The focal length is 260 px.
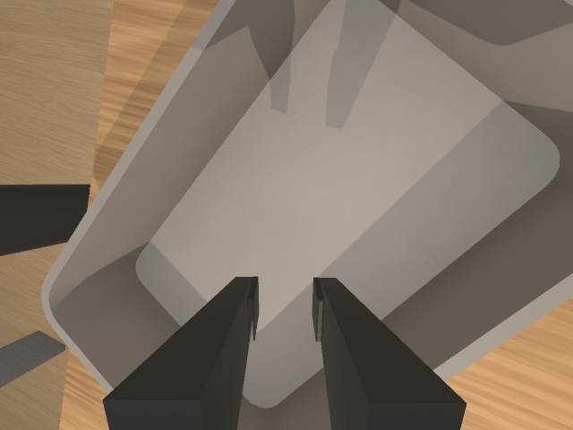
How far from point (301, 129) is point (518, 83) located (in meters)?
0.112

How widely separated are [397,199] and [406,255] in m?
0.036

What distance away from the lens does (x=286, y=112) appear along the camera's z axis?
17.5 cm

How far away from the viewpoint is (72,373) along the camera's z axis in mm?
266

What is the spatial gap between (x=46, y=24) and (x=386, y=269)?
1.601 metres

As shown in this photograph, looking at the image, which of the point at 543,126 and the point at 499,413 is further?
the point at 499,413

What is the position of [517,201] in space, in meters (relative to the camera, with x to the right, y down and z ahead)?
(0.130, -0.008, 0.148)

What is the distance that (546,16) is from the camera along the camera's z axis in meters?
0.091

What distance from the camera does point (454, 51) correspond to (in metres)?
0.141

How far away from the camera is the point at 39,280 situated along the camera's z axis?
126.9 centimetres

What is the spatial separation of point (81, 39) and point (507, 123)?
4.715 feet

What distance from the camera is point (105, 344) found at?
0.171 meters

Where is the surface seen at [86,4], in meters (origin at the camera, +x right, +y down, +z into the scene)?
(-0.768, -0.810, 1.014)

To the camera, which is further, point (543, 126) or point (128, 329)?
point (128, 329)

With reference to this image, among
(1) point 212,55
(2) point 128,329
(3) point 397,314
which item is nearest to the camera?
(1) point 212,55

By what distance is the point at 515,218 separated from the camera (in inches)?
5.66

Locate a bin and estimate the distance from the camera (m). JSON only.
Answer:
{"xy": [337, 184], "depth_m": 0.172}

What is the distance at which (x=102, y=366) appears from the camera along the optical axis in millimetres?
161
